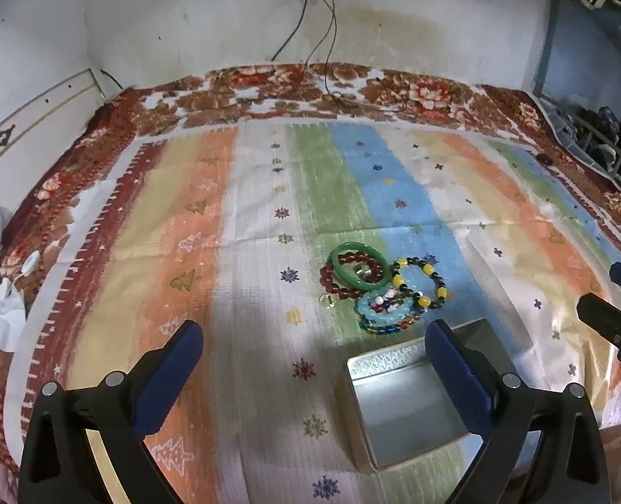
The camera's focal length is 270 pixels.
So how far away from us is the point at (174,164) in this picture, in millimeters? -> Looks like 496 millimeters.
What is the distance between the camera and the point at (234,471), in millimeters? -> It's about 166 millimeters away.
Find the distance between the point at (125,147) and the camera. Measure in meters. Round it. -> Maybe 0.57 meters.
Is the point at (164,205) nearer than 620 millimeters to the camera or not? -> yep
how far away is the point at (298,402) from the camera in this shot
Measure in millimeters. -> Roughly 220 millimeters from the viewpoint.
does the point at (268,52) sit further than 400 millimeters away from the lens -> yep
